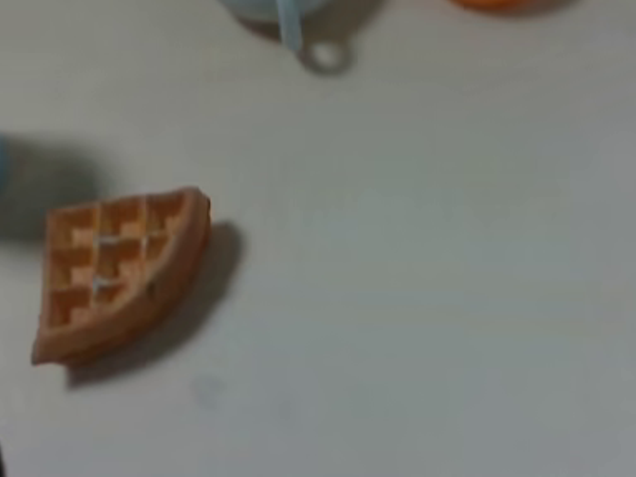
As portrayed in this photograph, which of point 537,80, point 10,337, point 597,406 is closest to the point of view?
point 597,406

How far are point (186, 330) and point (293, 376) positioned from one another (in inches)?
2.40

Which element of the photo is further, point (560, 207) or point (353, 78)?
point (353, 78)

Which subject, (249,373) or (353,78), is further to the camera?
(353,78)

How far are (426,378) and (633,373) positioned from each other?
0.320ft

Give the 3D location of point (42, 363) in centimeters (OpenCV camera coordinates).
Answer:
(-13.0, 5.9, 48.4)

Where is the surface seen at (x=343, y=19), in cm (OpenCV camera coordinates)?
(1.6, -13.3, 61.0)

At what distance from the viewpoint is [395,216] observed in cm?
53.1

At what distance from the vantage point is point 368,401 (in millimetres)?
476

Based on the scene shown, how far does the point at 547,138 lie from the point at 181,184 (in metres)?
0.202

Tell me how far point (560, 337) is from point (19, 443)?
0.857 feet

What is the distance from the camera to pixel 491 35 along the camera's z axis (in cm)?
59.3

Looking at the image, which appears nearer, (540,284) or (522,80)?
(540,284)

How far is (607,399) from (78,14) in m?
0.388

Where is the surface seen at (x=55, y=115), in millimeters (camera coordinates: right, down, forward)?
(-150, -71, 587)

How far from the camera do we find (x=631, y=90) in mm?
563

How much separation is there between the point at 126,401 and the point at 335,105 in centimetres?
20.4

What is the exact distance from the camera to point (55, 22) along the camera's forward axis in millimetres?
626

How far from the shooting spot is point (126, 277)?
1.609 feet

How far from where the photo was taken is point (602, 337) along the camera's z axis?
0.484 meters

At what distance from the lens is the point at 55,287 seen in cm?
49.0

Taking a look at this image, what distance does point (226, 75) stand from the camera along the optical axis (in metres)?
0.593

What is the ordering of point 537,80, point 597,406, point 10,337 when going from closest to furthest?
point 597,406 < point 10,337 < point 537,80
